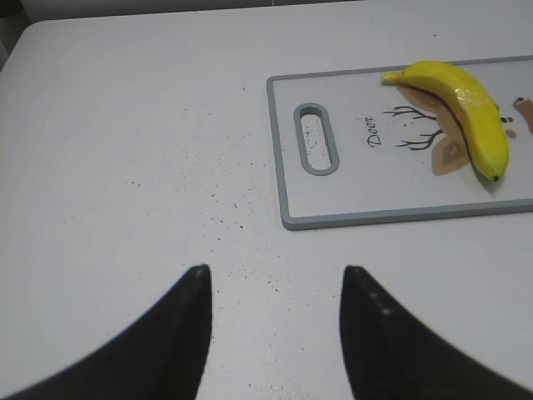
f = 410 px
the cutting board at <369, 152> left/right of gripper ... Right.
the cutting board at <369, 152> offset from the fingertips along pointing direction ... 32.3 centimeters.
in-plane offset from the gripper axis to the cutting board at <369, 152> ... Right 10.3 centimeters and down 4.4 centimeters.
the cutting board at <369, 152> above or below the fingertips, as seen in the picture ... Above.
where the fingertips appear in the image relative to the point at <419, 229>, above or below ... Below.
